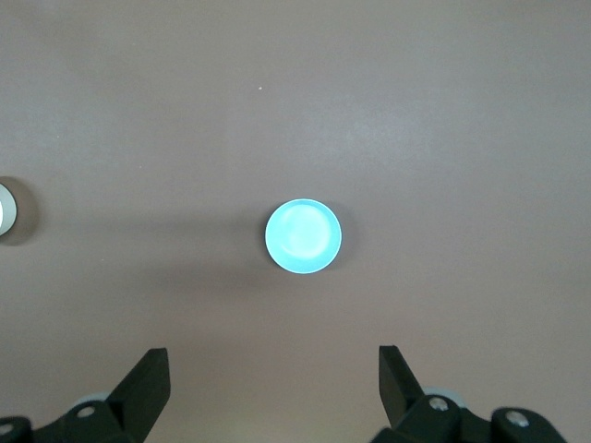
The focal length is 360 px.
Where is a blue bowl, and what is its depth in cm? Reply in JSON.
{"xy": [303, 237], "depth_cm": 60.2}
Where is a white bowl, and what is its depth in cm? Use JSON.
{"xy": [7, 208], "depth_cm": 57.1}
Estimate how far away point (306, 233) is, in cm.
60.0
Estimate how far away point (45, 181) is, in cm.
60.8
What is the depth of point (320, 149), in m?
0.593
